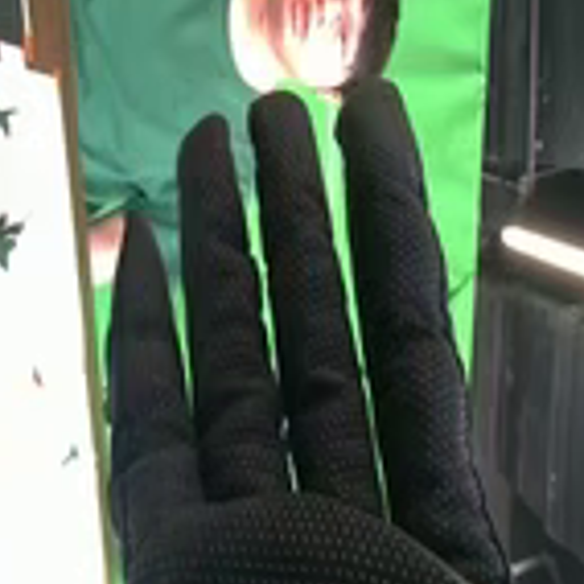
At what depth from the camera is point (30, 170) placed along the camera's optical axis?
13.31 inches

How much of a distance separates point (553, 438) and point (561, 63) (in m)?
1.000

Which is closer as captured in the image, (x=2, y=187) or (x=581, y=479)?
(x=2, y=187)

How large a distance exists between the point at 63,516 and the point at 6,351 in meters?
0.108

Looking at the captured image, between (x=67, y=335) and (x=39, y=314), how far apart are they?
0.193 ft

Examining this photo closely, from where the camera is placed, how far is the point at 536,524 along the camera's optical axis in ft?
8.053

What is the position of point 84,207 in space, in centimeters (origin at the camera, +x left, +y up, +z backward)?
(21.0, 4.8, -46.7)

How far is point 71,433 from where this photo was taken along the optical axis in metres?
0.387

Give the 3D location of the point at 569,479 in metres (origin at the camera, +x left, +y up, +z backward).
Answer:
(-1.277, -0.486, -2.132)

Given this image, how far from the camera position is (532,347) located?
7.674 ft

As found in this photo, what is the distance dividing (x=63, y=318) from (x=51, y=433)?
6.8cm

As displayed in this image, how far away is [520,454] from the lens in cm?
242.2

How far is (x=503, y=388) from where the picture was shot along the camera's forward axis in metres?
2.527

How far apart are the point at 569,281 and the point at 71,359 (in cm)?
231.8

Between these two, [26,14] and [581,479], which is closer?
[26,14]

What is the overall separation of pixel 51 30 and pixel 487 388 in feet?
8.646

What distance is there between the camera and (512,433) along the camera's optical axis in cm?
247.4

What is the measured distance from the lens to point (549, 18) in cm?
231.8

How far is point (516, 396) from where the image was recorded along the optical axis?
2.440 metres

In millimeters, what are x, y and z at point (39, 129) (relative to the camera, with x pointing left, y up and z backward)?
(198, 71, -361)
